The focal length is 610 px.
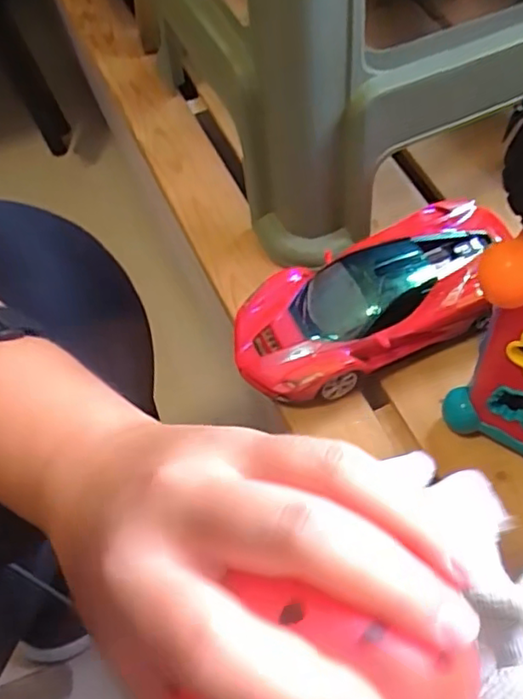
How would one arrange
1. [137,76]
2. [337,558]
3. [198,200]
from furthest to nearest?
[137,76] > [198,200] > [337,558]

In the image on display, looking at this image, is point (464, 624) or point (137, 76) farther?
point (137, 76)

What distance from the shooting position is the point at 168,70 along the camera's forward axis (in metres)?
0.816

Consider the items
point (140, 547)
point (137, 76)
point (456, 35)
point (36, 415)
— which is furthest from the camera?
point (137, 76)

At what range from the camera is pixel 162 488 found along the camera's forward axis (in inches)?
7.42

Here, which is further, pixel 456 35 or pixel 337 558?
pixel 456 35

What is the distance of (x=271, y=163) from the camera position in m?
0.630

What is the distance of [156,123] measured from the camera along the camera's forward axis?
0.751 metres

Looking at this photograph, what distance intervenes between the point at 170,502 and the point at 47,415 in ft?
0.345

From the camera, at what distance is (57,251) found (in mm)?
466

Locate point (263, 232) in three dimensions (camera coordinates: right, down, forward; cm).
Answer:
(0.7, -11.2, 63.4)

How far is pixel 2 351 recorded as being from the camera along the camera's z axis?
29.5cm

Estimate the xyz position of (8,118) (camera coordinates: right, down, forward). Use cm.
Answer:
(-42.3, -38.6, 120.7)

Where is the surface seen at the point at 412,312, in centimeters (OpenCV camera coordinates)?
(12.9, -3.0, 50.4)

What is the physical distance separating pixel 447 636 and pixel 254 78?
19.66 inches

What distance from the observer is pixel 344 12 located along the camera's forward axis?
18.80 inches

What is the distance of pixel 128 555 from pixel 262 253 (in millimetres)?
486

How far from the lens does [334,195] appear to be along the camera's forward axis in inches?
23.48

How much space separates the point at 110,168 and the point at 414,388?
0.881 meters

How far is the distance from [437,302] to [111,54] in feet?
1.850

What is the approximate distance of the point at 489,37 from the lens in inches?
20.01

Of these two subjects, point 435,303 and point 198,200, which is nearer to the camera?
point 435,303

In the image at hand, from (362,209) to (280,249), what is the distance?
91 millimetres
